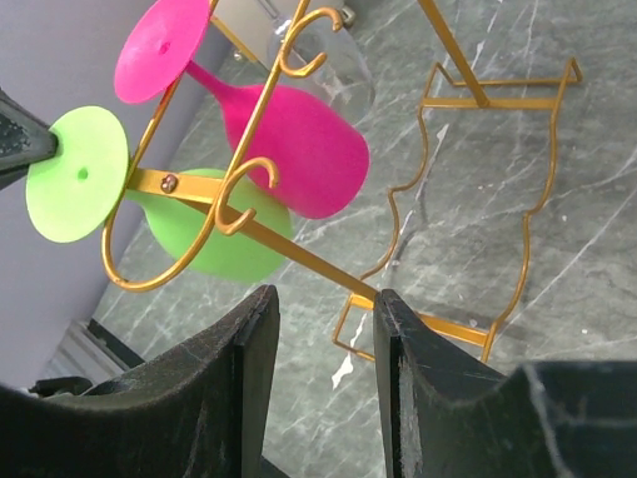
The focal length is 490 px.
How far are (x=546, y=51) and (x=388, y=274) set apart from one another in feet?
0.985

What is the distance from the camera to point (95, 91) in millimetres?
799

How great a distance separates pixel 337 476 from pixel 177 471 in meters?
0.471

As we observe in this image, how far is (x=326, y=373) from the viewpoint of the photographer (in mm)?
540

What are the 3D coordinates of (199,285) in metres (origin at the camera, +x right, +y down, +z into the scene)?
(-0.170, 0.067, 0.718)

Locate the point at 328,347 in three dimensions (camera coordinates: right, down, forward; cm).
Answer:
(1.2, 12.1, 55.1)

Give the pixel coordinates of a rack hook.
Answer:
[242, 184]

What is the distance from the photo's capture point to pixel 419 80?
2.022 feet

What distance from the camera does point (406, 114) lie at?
0.609 m

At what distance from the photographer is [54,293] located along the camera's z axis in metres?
0.835

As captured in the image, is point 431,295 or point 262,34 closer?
point 431,295

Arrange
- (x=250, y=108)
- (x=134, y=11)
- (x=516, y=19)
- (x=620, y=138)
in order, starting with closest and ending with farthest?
1. (x=250, y=108)
2. (x=620, y=138)
3. (x=516, y=19)
4. (x=134, y=11)

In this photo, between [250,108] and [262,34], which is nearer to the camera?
[250,108]

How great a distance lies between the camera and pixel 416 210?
54.8cm

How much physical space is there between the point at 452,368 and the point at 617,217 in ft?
1.368

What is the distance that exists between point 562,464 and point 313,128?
0.320 metres

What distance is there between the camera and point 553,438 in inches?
1.41

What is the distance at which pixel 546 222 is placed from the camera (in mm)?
457
